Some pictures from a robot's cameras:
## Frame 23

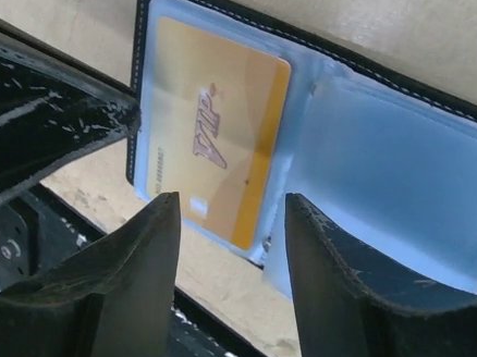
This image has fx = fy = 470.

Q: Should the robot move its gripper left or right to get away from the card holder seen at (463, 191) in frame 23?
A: left
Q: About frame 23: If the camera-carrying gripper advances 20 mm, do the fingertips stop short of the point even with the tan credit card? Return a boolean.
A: True
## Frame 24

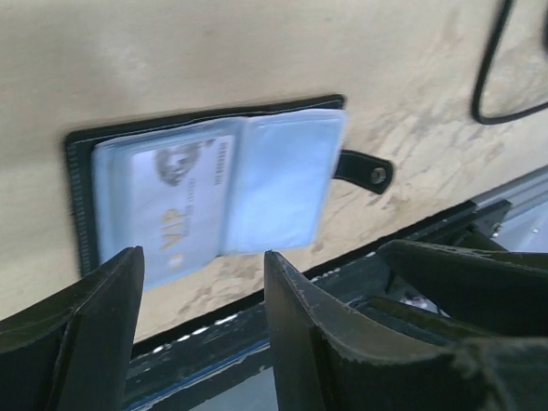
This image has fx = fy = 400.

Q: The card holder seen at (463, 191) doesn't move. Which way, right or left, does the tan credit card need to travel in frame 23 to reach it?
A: right
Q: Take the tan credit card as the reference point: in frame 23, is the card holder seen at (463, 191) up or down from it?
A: down
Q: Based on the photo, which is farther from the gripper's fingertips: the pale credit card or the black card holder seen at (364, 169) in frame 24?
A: black card holder
